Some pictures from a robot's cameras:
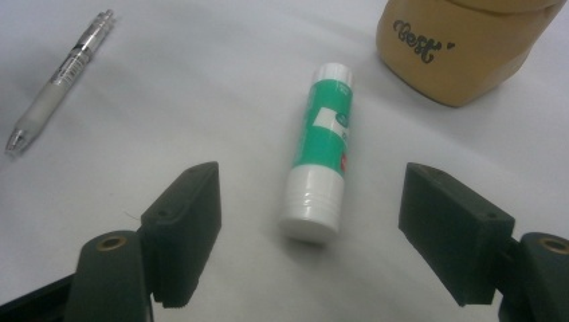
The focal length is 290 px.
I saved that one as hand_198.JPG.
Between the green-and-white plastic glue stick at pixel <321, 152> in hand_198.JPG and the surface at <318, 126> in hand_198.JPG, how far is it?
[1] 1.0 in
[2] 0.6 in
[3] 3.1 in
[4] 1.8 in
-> [2]
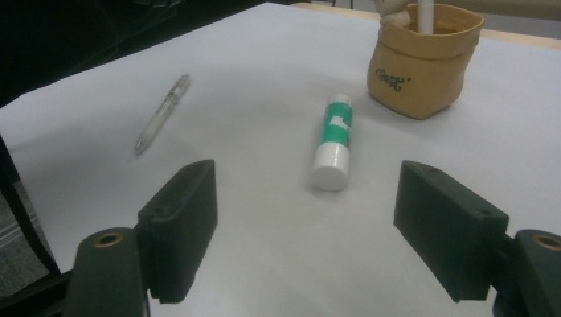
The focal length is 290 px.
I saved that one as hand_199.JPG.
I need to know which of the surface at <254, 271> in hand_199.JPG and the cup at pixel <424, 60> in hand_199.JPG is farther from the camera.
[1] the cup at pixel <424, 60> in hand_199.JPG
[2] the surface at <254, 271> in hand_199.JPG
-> [1]
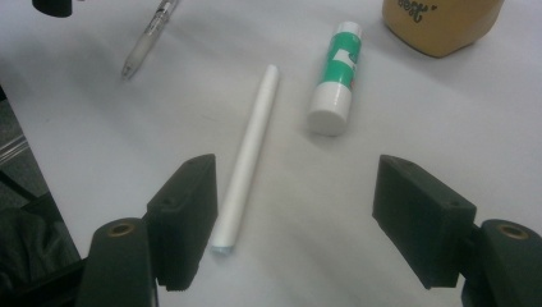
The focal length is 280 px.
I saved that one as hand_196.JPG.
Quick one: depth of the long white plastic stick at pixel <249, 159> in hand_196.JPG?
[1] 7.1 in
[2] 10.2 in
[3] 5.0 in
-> [1]
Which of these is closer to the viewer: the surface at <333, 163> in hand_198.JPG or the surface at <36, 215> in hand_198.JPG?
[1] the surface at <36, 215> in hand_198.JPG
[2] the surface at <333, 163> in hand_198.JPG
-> [2]
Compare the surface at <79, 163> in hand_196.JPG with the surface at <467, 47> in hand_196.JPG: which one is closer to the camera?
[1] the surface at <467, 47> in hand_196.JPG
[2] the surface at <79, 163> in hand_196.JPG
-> [2]
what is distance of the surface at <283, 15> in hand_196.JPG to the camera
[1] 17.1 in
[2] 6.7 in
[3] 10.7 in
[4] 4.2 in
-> [3]
